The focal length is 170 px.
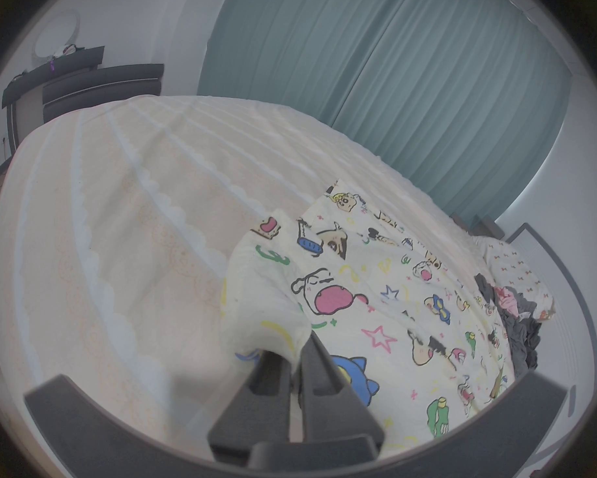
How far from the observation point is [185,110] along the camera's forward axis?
0.316 m

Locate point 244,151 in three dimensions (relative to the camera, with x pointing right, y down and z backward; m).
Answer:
(-0.090, -0.149, -0.259)

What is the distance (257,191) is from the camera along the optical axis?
0.198 metres

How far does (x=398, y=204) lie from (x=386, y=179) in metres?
0.179

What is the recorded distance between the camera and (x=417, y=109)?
89.2 centimetres

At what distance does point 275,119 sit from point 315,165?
342 mm

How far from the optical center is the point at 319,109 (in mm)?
1163

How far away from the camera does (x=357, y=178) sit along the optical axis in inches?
15.67

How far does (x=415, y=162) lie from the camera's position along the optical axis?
1.105m

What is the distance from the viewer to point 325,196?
252 mm

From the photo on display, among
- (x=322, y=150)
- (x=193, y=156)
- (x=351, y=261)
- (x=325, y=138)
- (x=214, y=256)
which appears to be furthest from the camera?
(x=325, y=138)

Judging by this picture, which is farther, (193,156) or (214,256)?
(193,156)

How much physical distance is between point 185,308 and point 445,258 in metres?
0.498

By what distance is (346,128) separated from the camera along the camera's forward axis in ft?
3.866

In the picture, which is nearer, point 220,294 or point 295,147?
point 220,294

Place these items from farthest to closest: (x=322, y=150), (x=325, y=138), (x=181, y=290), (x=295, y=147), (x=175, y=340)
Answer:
(x=325, y=138) → (x=322, y=150) → (x=295, y=147) → (x=181, y=290) → (x=175, y=340)

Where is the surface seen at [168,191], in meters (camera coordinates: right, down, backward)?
(-0.130, -0.048, -0.140)

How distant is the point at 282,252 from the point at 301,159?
0.858 ft

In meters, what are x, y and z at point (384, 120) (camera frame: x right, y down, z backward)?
(0.648, -0.892, -1.041)

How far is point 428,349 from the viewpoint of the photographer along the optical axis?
108mm

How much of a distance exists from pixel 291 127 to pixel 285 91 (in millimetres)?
1103

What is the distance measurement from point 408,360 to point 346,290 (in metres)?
0.076

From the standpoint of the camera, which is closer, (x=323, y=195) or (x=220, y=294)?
(x=220, y=294)
